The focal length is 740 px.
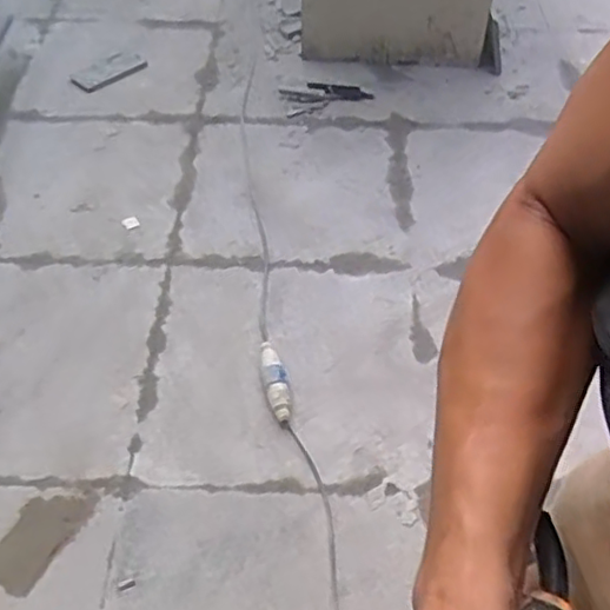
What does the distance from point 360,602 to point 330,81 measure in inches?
57.17

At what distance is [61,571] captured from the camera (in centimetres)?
131.4

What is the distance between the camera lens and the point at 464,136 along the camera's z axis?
2.029m

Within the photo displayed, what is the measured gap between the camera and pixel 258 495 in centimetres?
141.5

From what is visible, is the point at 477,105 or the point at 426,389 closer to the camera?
the point at 426,389

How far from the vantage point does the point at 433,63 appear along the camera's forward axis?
2.217 meters

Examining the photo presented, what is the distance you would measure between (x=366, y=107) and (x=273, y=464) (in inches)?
44.00

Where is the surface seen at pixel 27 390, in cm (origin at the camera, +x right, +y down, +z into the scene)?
(-57.7, 17.7, 156.2)

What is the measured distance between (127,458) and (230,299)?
43.8cm

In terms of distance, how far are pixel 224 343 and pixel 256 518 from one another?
1.353 feet

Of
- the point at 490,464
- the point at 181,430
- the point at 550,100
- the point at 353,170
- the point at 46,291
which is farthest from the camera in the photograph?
the point at 550,100

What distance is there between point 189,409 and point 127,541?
11.43 inches

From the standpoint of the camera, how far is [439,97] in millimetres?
2148

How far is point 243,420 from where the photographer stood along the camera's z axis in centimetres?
151.6

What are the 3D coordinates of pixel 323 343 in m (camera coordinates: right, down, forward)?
(0.040, 0.083, 1.634)

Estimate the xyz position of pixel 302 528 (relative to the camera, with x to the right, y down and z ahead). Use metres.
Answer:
(-0.005, 0.406, 1.369)

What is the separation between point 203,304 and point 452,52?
1128 mm

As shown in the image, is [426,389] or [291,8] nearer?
[426,389]

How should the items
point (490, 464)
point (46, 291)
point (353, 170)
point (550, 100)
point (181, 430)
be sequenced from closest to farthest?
point (490, 464), point (181, 430), point (46, 291), point (353, 170), point (550, 100)

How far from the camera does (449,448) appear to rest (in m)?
0.351

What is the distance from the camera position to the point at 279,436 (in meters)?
1.490

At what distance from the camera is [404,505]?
1402 mm
